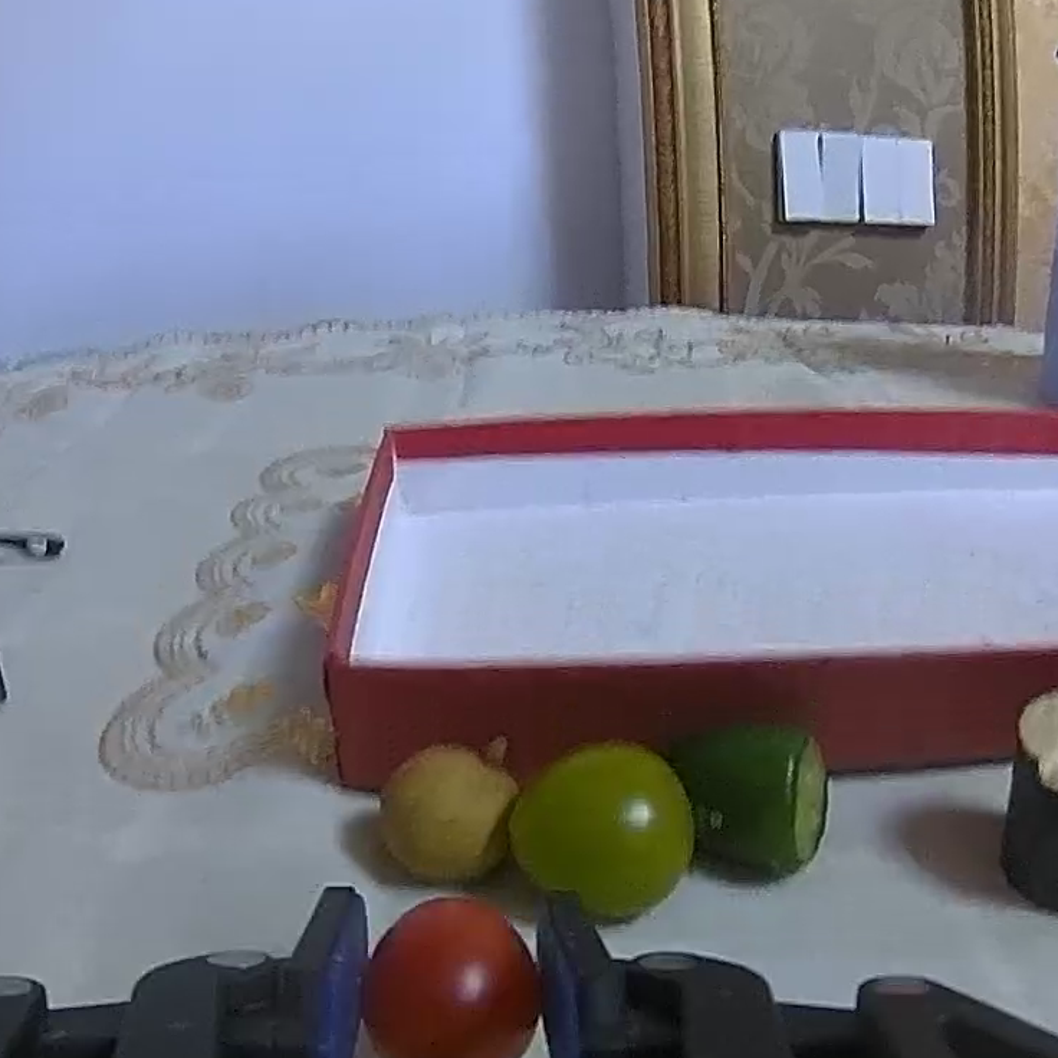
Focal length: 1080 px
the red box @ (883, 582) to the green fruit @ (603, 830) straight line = 7.2 inches.
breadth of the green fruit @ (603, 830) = 1.3 inches.
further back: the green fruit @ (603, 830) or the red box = The red box.
